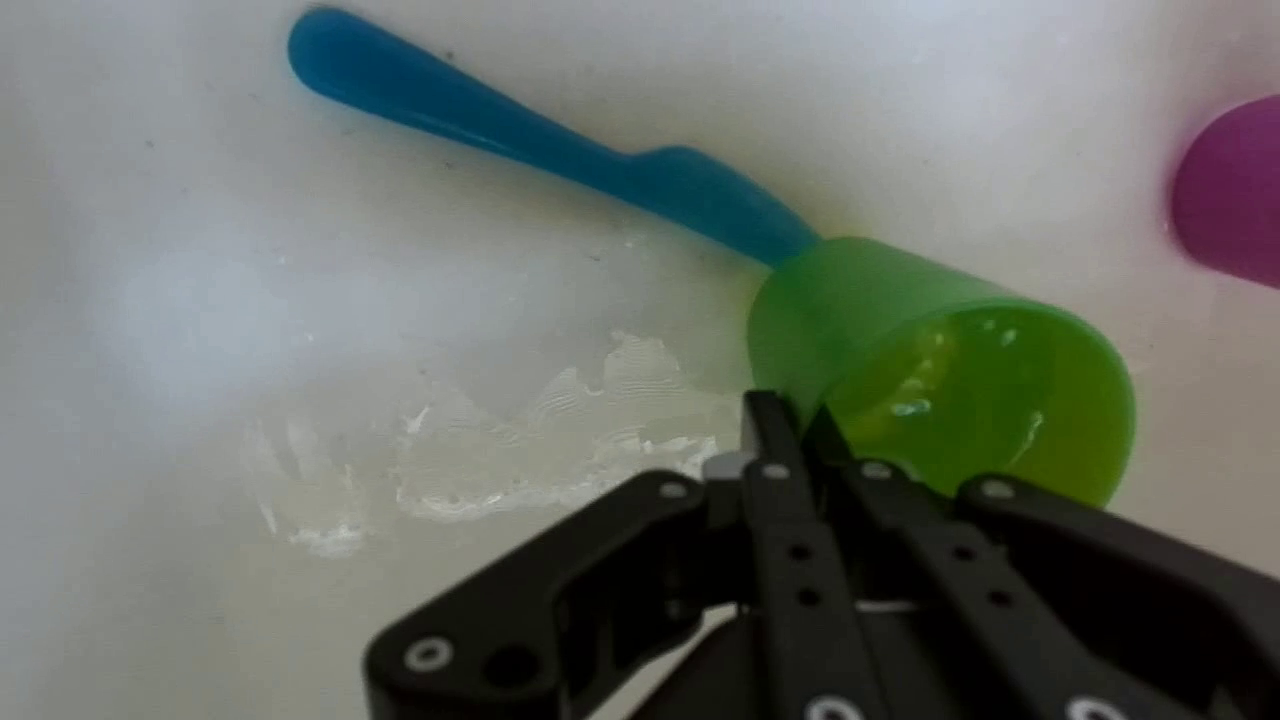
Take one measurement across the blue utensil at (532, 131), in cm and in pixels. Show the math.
Real span ≈ 15.5 cm
Edges: (291, 36), (812, 242)
Span in pixels = √((812 - 291)² + (242 - 36)²) = 560 px
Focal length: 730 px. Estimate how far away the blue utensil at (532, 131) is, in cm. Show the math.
Depth = focal length · real span / span in pixels = 730 · 15.5 / 560 = 20.2 cm
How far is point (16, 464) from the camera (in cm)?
20.9
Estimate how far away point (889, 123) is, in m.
0.23
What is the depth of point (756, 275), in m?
0.23
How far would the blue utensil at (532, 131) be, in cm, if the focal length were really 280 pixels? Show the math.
Depth = focal length · real span / span in pixels = 280 · 15.5 / 560 = 7.8 cm
